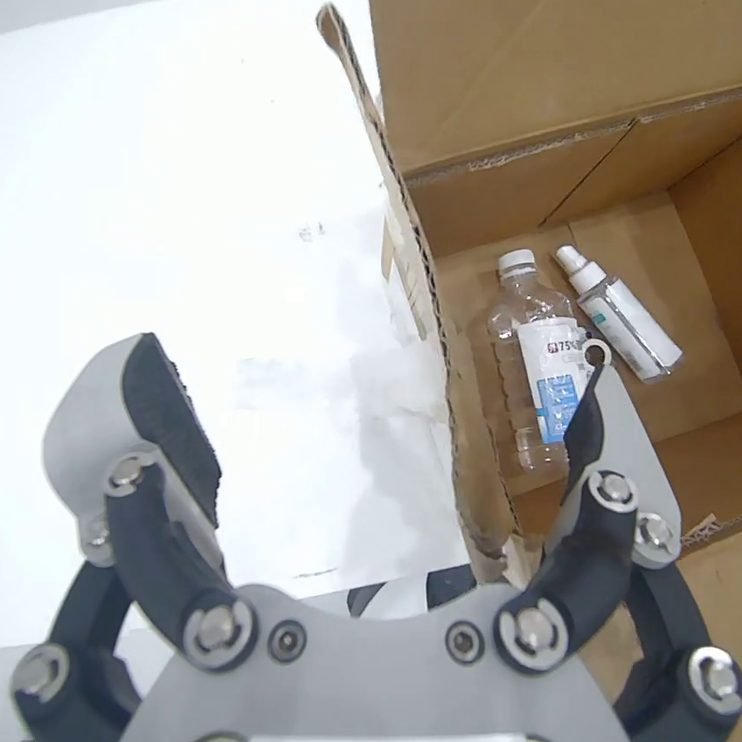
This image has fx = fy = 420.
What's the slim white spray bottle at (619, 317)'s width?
4.0cm
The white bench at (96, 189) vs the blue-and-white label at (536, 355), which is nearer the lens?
the blue-and-white label
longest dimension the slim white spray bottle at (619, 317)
13.9cm
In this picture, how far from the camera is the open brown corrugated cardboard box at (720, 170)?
34.1cm
